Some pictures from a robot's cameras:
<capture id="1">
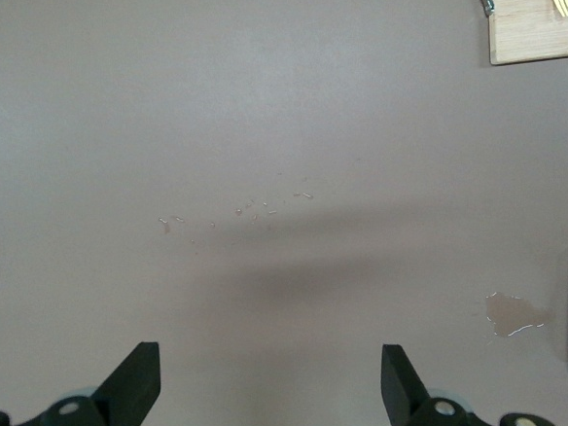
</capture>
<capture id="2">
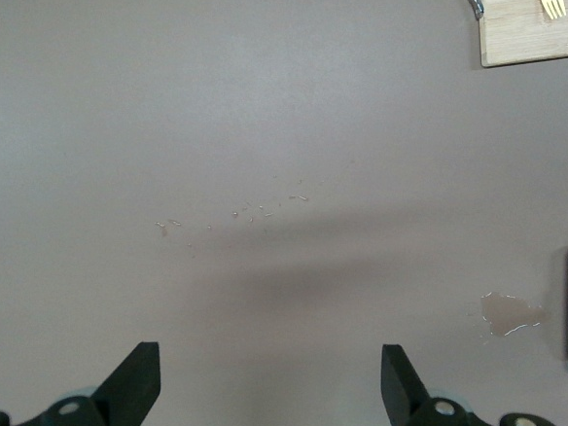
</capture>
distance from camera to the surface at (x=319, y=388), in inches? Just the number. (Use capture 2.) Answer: 22.7
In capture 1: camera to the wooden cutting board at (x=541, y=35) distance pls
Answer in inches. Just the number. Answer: 18.0
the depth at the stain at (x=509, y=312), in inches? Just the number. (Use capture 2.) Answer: 21.3
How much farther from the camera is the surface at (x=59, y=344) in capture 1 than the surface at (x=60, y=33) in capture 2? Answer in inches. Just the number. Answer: 3.4
